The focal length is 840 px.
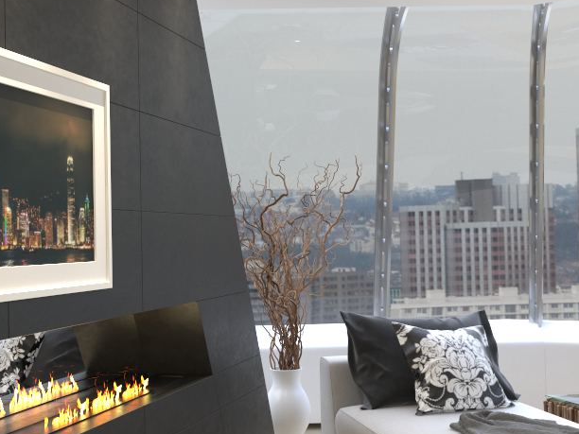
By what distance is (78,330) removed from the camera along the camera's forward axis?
3816mm

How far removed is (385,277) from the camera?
261 inches

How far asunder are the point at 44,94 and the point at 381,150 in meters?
3.98

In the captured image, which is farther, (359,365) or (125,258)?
(359,365)

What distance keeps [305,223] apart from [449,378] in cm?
198

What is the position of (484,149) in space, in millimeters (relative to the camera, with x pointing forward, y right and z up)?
(6623, 1538, 529)

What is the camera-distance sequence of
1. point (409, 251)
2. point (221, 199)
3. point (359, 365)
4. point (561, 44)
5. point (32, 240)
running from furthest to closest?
point (409, 251)
point (561, 44)
point (359, 365)
point (221, 199)
point (32, 240)

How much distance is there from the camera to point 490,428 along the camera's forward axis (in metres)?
4.19

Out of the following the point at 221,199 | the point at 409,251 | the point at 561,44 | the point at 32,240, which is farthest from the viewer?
the point at 409,251

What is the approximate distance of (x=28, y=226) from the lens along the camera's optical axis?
9.18ft

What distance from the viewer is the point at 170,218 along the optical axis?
12.9ft

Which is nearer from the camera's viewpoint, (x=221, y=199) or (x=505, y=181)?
(x=221, y=199)

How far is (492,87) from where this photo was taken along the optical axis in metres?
6.50

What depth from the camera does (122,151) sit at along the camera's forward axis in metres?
3.47

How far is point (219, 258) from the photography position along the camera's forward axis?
178 inches

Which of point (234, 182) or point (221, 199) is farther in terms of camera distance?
point (234, 182)

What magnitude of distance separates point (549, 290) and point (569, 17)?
220cm

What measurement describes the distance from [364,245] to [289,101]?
4.32 feet

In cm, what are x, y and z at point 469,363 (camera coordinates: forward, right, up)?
(489, 105, -85)

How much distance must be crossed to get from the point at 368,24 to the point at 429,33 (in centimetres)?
48

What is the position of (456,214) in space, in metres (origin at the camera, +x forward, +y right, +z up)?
(6.76, 1.34, 0.02)

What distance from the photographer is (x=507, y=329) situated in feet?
22.0

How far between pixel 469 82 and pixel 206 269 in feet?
10.2
